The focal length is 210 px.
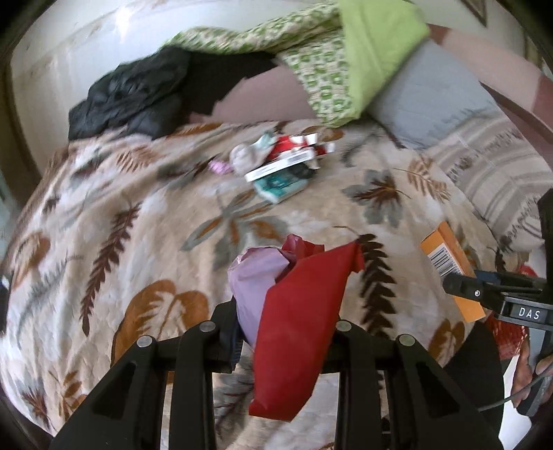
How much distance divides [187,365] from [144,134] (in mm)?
611

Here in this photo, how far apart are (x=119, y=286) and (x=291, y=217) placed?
256 millimetres

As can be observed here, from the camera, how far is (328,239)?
0.897 ft

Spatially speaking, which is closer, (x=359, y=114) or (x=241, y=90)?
(x=359, y=114)

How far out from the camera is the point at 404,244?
265 mm

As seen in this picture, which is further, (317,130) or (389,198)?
(317,130)

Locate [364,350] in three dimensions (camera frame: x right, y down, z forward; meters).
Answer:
(0.031, 0.042, 0.061)

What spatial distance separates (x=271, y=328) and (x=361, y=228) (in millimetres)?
254

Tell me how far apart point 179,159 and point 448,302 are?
52.7 centimetres

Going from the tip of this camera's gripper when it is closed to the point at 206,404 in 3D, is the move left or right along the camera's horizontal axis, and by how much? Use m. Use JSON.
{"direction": "left", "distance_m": 0.019}

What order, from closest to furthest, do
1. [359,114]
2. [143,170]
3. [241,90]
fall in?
[143,170]
[359,114]
[241,90]

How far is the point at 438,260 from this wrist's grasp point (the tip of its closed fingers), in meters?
0.148

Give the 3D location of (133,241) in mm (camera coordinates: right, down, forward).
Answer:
(-200, 15, 253)

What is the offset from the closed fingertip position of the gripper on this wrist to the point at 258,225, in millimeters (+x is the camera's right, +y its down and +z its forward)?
(-23, -41, 160)

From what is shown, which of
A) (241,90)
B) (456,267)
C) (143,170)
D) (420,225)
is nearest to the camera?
(456,267)

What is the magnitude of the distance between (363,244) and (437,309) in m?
0.138

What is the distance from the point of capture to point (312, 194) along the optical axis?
34.2 cm

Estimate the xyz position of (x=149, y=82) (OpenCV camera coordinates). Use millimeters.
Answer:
(-348, -411, 404)

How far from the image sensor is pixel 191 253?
0.254m

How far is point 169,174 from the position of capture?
1.208ft

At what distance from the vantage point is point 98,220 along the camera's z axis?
0.251 metres

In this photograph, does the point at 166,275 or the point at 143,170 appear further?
the point at 143,170

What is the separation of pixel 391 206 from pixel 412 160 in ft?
0.711

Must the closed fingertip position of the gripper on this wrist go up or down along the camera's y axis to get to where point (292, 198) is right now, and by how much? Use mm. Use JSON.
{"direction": "up", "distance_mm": 85}

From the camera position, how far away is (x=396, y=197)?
1.098 feet

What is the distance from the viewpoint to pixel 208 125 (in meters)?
0.534

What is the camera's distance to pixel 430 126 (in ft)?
1.461
